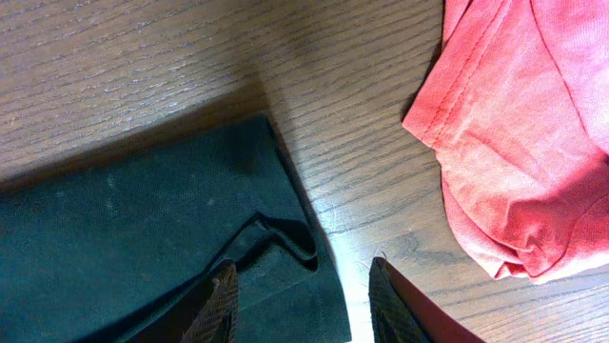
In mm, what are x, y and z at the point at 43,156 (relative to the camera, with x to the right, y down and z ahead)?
(-120, -6, 142)

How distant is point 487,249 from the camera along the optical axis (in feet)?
0.59

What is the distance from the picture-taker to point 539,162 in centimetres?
17.1

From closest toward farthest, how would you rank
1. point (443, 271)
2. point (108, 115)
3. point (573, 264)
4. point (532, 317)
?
1. point (108, 115)
2. point (573, 264)
3. point (443, 271)
4. point (532, 317)

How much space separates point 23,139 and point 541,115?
10.07 inches

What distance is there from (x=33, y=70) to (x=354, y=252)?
0.18 m

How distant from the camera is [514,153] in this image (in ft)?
0.55

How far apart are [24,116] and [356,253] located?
0.584ft

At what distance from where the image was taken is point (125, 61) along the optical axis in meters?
0.13

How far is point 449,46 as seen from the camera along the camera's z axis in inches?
5.68

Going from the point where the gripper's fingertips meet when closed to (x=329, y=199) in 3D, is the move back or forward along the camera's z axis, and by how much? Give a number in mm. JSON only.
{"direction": "forward", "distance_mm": 74}

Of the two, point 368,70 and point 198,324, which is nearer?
point 198,324

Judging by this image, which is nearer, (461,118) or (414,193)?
(461,118)

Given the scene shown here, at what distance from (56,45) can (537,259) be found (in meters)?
0.26

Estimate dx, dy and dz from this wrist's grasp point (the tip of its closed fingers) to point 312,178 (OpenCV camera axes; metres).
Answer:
(0.006, -0.030, 0.068)

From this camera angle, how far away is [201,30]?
5.21 inches

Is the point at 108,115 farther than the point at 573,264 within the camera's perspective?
No

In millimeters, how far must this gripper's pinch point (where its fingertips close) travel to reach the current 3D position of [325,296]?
105

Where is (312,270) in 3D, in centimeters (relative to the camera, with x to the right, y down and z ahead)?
(0.6, 5.9, 18.1)

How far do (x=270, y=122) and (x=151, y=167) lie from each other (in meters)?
0.06

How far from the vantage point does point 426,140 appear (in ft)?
0.50

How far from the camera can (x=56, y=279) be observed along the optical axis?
16.3 centimetres

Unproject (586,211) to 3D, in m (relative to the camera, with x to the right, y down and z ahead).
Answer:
(0.167, 0.024, 0.179)

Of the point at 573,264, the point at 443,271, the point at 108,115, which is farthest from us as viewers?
the point at 443,271

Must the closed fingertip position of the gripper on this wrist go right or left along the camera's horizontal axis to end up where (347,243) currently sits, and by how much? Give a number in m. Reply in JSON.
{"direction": "right", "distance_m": 0.027}

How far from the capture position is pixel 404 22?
0.14 m

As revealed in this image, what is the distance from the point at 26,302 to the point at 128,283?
0.176 feet
